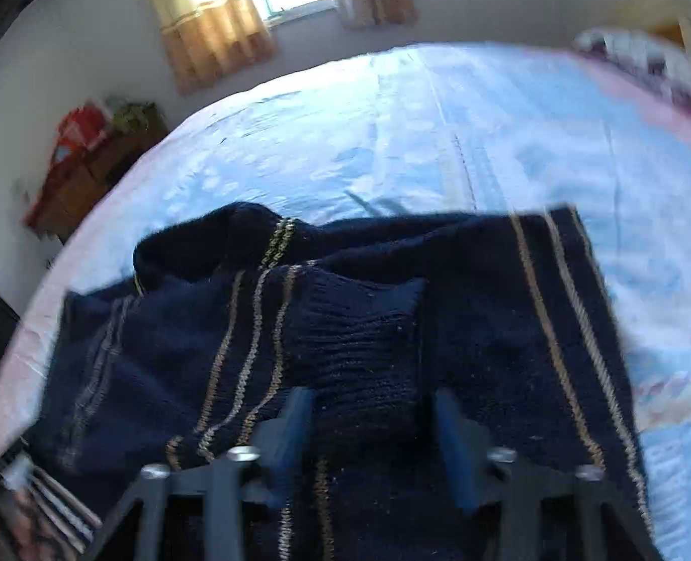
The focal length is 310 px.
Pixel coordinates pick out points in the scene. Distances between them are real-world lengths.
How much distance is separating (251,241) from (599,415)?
0.196 metres

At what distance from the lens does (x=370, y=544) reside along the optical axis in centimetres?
8.2

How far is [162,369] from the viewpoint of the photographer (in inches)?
6.28

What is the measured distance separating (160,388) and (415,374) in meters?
0.146

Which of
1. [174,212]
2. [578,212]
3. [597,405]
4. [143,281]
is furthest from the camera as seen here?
[174,212]

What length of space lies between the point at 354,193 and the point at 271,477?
0.681 ft

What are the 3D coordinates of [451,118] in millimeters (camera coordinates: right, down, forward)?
(112, -181, 294)

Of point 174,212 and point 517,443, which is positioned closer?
point 517,443

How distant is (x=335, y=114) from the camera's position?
15.41 inches

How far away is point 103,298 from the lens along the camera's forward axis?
0.244 m

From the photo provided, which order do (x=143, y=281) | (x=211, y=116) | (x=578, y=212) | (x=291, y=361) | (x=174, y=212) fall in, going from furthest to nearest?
1. (x=211, y=116)
2. (x=174, y=212)
3. (x=143, y=281)
4. (x=578, y=212)
5. (x=291, y=361)

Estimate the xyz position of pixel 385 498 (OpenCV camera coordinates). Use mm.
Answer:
(14, 80, 93)

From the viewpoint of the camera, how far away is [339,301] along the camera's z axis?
143mm

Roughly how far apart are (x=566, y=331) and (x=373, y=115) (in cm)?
33.9

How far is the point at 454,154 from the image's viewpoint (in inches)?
9.50

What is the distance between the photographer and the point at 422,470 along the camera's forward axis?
0.096m

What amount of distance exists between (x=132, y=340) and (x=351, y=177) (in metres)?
0.213

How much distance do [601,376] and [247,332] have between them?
0.544ft

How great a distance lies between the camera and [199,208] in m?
0.323

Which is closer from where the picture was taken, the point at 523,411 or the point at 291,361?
the point at 523,411

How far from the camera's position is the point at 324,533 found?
0.089 metres

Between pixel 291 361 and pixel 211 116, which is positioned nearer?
pixel 291 361

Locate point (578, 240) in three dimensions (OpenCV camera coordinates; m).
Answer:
(0.112, -0.023, 0.119)
